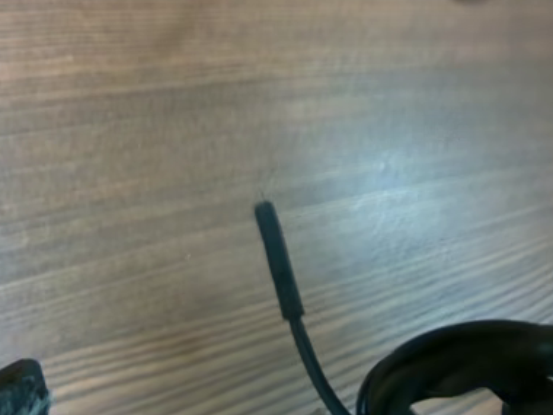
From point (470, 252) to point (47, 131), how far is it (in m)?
0.281

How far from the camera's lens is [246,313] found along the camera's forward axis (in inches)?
10.27

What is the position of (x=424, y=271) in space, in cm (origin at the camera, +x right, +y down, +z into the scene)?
(10.0, 4.3, 31.7)

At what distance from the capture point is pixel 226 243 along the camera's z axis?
258 millimetres

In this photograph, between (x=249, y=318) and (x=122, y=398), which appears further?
(x=249, y=318)

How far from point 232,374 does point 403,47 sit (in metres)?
0.237

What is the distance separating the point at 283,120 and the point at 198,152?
0.182 feet

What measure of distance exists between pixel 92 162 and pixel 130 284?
0.207ft

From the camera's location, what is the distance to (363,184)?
0.299 meters

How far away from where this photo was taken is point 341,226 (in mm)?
291

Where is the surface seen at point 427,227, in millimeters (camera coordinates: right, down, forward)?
(103, 14, 321)

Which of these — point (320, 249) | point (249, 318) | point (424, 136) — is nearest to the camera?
point (249, 318)

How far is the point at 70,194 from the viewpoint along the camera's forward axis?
0.743 ft

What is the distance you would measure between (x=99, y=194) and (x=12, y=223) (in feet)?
0.133

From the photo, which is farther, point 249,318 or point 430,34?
point 430,34

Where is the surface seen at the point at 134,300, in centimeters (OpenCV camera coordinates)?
(-7.1, 4.7, 23.6)

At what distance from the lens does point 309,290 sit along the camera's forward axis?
0.913 ft

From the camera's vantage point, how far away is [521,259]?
1.179 feet

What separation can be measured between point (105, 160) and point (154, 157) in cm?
2.4

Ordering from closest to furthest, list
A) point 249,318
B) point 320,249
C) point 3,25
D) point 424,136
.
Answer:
1. point 3,25
2. point 249,318
3. point 320,249
4. point 424,136

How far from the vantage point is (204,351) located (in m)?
0.249

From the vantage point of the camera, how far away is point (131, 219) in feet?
0.780
